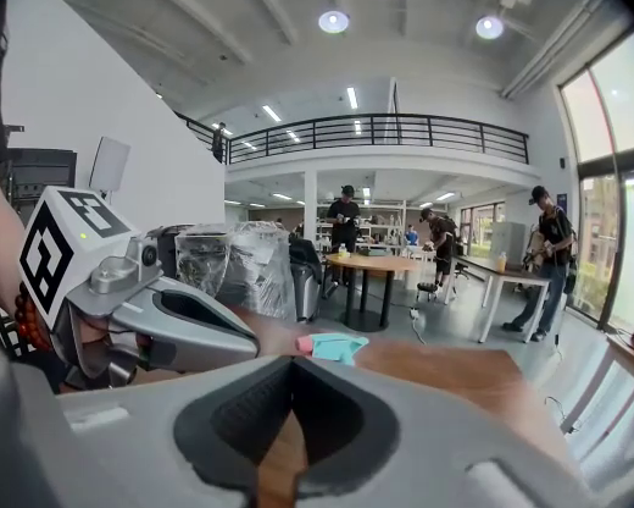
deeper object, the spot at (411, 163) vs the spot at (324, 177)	spot at (324, 177)
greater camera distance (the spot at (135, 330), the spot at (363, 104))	spot at (363, 104)
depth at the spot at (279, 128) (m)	4.02
